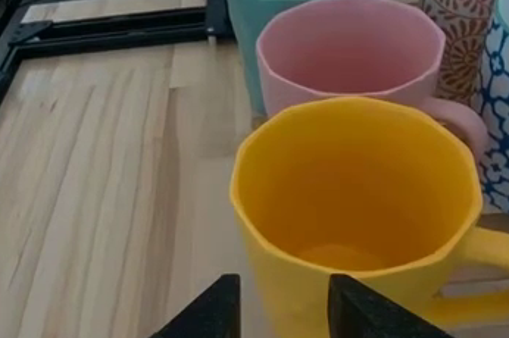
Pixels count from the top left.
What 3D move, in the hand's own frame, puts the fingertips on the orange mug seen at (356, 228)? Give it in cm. right 4.3, down 3.2, forward 12.8
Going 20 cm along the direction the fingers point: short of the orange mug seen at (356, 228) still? nope
